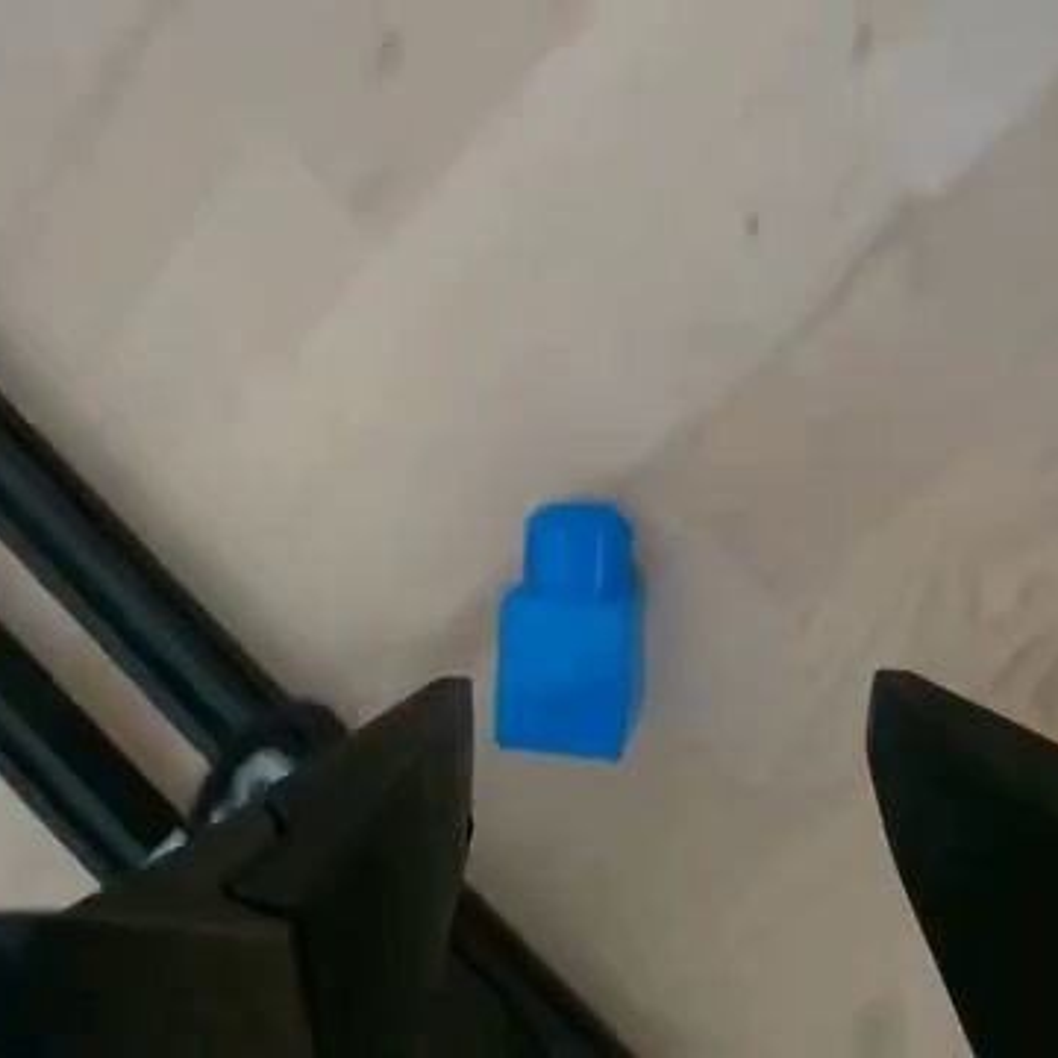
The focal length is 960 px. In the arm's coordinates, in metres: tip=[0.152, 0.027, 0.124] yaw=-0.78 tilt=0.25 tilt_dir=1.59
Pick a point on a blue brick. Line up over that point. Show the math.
Blue brick: pixel (571, 636)
Where the gripper would land: (717, 523)
Offset right in the picture ≈ -0.033 m
Offset up in the picture ≈ -0.024 m
Picture right, in the arm's axes = (cos(yaw), sin(yaw)) = (cos(-0.78), sin(-0.78)) = (0.711, -0.703)
Picture up, in the arm's axes = (-sin(yaw), cos(yaw)) = (0.703, 0.711)
Move = offset right · picture right + offset up · picture up = -0.033 · (0.711, -0.703) + (-0.024) · (0.703, 0.711) = (-0.040, 0.006) m
Goal = tip + move = (0.152, 0.027) + (-0.040, 0.006) = (0.112, 0.033) m
Length of the move = √((-0.040)² + 0.006²) = 0.040 m
Lined up already (within 0.02 m)? 0.040 ≥ 0.02, so no
